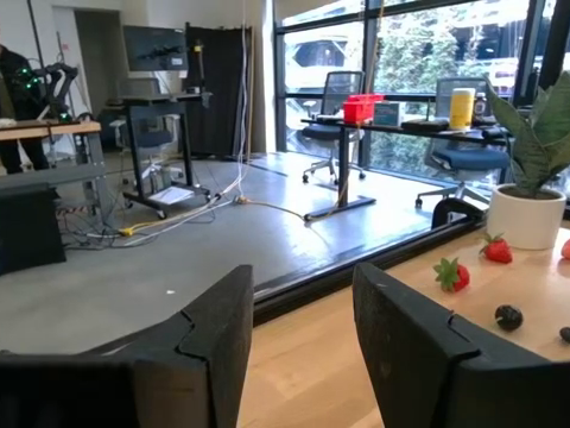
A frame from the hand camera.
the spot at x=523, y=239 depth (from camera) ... 22.4in
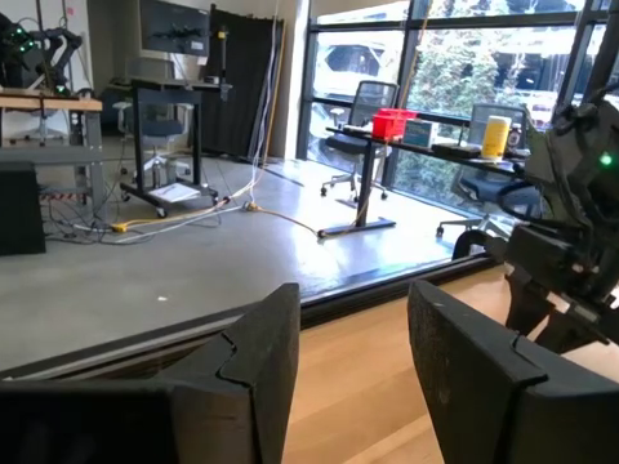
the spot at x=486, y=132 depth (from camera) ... 85.1in
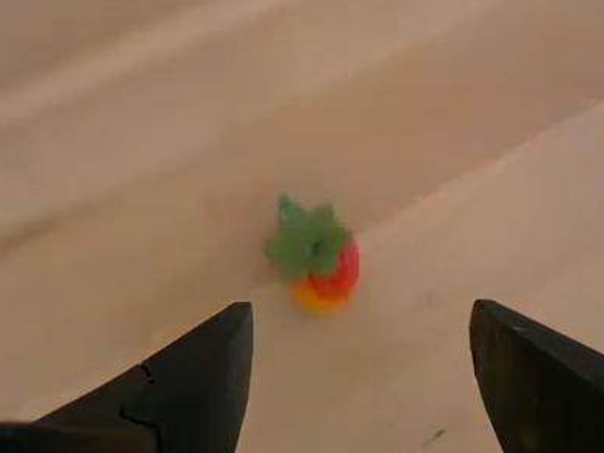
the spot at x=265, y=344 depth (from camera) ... 6.3in
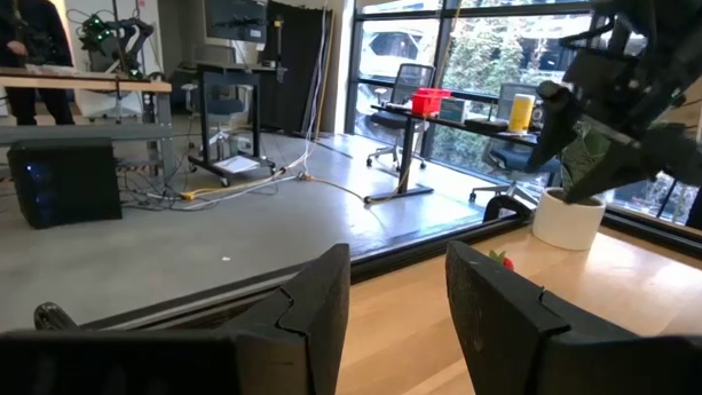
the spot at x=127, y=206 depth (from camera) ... 101.0in
